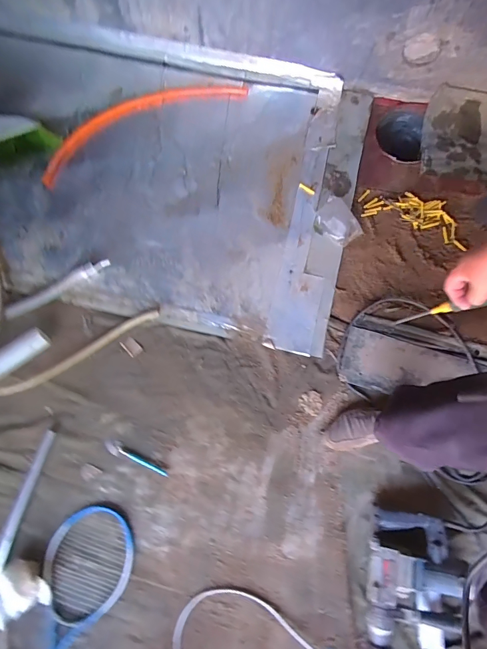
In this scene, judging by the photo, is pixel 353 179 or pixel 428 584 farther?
pixel 353 179

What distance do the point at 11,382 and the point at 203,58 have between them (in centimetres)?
123.5

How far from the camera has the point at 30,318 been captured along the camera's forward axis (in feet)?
3.567

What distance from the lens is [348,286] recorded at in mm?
1135

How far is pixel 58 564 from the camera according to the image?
0.951 metres

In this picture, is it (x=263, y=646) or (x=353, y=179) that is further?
(x=353, y=179)

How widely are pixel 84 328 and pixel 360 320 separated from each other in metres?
0.820

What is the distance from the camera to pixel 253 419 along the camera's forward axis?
1044 millimetres

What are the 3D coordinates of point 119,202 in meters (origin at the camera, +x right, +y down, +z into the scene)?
(-0.404, -0.397, 1.208)

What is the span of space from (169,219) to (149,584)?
1.030 metres

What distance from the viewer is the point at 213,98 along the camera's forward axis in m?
1.272

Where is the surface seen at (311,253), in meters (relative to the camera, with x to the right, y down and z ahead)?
(0.209, -0.219, 1.148)

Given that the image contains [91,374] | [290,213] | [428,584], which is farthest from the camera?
[290,213]

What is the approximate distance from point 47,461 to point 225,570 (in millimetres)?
555

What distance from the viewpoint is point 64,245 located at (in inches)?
45.92

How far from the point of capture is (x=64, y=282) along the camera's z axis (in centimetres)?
111.5

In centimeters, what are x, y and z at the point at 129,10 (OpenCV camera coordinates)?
(-37.9, -104.4, 123.3)

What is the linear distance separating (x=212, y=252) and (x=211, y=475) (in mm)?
658

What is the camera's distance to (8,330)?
106.7 centimetres

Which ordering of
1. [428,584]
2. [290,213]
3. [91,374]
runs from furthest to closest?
[290,213] > [91,374] > [428,584]

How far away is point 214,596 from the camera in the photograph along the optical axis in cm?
93.8

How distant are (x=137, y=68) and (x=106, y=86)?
0.449ft
